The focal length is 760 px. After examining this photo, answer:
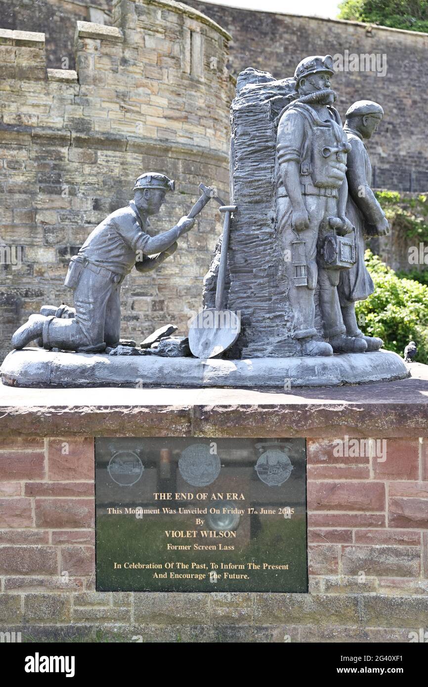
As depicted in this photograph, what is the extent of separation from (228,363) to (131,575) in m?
1.41

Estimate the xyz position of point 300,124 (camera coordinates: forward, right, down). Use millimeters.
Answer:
(4883, 561, -1417)

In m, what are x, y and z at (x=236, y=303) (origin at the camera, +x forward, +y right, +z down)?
(5.31, 0.16, -0.28)

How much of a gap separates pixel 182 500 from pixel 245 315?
1.72 meters

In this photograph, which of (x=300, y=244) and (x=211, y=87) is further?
(x=211, y=87)

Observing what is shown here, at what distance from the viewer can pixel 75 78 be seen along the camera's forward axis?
10625 mm

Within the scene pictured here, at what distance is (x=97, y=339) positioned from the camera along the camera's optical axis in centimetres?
525

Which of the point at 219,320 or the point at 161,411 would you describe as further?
the point at 219,320

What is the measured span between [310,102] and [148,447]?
2.60m

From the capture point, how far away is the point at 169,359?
4805 mm

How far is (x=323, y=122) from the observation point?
497 centimetres

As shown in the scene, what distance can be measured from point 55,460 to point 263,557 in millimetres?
1194

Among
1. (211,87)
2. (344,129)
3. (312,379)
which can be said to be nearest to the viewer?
(312,379)

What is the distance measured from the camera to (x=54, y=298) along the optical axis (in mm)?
10539

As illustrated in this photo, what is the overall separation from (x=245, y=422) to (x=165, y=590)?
97 centimetres

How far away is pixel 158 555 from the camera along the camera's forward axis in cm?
391

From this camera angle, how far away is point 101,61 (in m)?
10.8

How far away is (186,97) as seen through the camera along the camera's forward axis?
11602 mm

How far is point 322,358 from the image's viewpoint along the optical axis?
4.71m

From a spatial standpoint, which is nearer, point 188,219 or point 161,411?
point 161,411

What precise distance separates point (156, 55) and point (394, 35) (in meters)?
18.6

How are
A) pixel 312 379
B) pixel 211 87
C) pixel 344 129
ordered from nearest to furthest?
pixel 312 379, pixel 344 129, pixel 211 87
